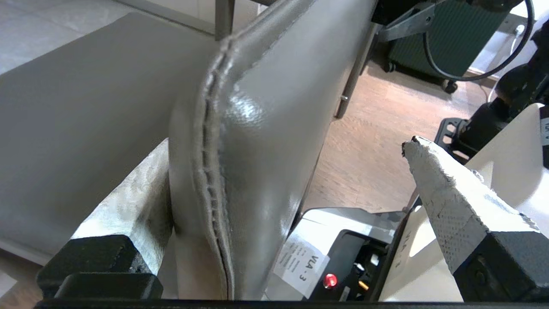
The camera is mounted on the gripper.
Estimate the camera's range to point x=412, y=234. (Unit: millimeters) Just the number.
392
